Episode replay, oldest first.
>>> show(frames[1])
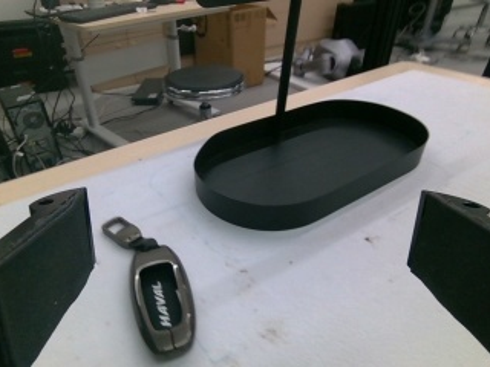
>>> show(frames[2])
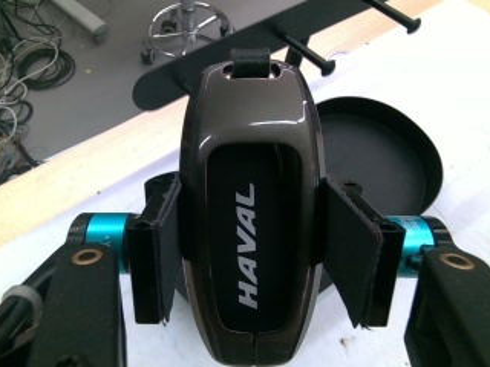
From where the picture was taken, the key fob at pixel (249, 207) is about eight centimetres away.
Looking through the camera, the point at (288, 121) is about seven centimetres away.
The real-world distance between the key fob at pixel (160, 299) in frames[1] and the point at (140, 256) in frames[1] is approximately four centimetres.
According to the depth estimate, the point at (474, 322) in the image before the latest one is eight centimetres from the camera.
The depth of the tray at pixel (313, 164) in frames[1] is thirty-nine centimetres.
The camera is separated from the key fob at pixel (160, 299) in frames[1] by twenty-three centimetres.
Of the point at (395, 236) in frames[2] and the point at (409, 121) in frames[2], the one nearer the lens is the point at (395, 236) in frames[2].
